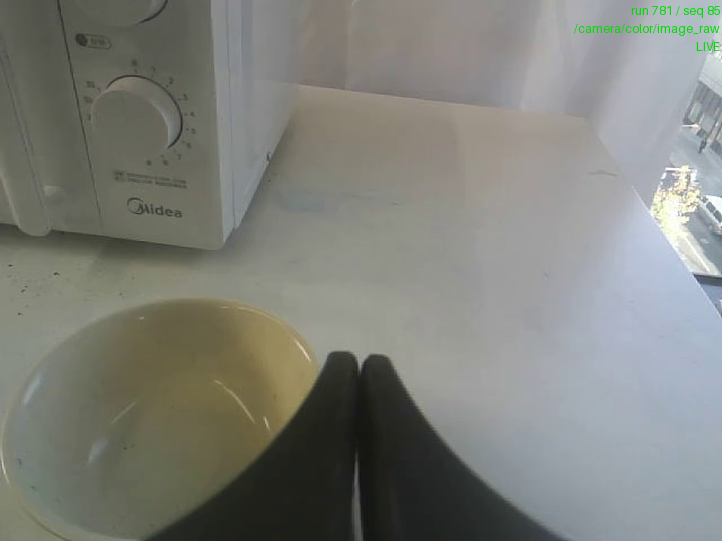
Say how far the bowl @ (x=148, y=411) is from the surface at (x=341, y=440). 22.5 centimeters.
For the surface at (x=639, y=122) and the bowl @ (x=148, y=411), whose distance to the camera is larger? The surface at (x=639, y=122).
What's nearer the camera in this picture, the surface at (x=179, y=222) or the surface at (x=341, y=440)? The surface at (x=341, y=440).
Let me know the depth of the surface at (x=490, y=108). 68.7 centimeters.
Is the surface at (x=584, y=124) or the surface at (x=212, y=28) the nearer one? The surface at (x=212, y=28).
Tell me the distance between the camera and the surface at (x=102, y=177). 34.2 centimeters.
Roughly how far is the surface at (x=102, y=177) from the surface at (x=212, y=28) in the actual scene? 11.7 centimeters.
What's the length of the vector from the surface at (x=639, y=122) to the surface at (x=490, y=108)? 18.4 centimeters.
